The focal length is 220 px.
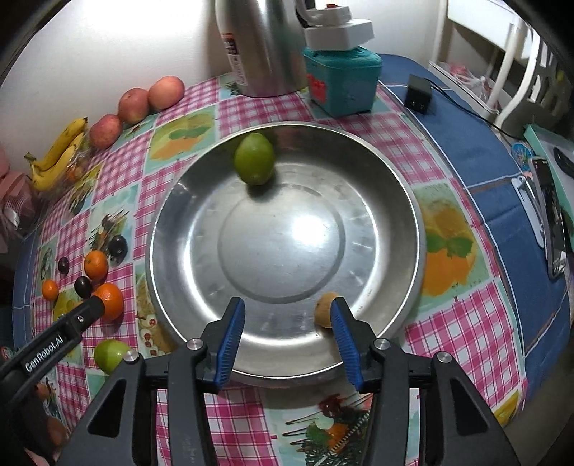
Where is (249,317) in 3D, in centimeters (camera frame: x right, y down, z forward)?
(-3.0, 5.8, 17.1)

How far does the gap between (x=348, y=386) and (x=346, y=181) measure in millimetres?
182

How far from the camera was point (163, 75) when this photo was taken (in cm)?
29.8

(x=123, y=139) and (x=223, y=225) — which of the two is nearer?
(x=223, y=225)

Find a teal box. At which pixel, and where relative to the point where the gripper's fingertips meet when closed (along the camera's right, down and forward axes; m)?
(342, 82), offset (0.062, -0.221, 0.063)

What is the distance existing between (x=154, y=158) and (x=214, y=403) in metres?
0.314

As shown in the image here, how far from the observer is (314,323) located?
16.3 cm

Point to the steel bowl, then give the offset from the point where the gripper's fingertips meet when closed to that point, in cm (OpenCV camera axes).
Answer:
[405,200], offset (9.7, -7.4, 2.9)

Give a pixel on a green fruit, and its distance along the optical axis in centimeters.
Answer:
(254, 158), 18.6 centimeters

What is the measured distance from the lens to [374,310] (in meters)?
0.150

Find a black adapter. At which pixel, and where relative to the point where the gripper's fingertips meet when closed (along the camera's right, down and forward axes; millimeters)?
(418, 93), offset (185, -252, 83)

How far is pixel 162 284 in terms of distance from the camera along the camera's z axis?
163mm

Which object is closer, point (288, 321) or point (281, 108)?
point (288, 321)

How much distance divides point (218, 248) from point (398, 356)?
0.172 meters

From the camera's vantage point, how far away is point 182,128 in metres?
0.277

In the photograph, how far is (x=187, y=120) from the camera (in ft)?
0.928

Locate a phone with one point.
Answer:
(553, 214)

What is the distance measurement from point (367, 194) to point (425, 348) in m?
0.147

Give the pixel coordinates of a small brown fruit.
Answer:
(325, 310)

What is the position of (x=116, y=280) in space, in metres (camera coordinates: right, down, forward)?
(-0.200, 0.040, 0.201)

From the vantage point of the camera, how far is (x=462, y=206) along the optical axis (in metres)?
0.181

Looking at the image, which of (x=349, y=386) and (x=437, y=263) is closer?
(x=349, y=386)

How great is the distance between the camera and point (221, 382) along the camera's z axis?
64 millimetres
